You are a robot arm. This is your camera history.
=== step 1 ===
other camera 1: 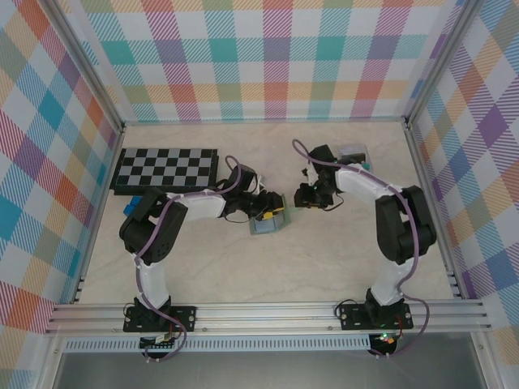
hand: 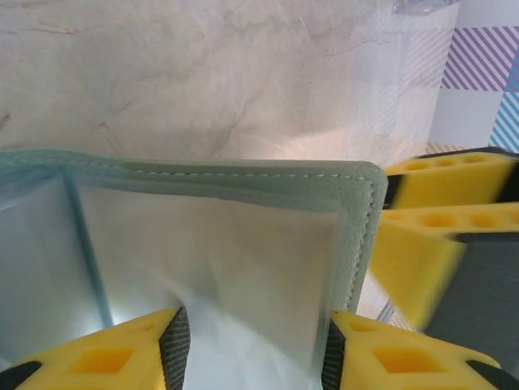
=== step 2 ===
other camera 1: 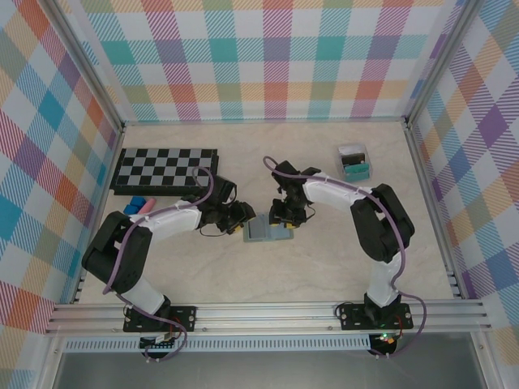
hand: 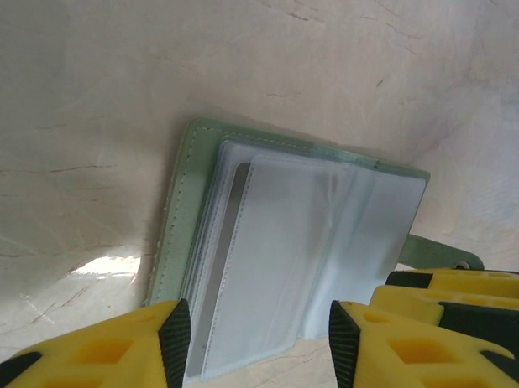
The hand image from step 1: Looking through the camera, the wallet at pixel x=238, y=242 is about 78 millimetres away.
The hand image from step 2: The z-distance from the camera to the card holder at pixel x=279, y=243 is 133 millimetres.
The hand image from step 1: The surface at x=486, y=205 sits 110 millimetres from the camera.
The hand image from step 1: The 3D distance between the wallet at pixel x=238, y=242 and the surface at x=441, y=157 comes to 124 millimetres.
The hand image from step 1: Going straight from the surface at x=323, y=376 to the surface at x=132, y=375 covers 52 millimetres.
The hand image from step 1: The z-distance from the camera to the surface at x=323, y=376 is 87 millimetres.
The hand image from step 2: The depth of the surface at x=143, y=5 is 85 millimetres.
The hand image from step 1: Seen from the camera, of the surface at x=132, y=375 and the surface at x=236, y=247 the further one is the surface at x=236, y=247.
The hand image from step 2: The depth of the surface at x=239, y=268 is 125 millimetres.
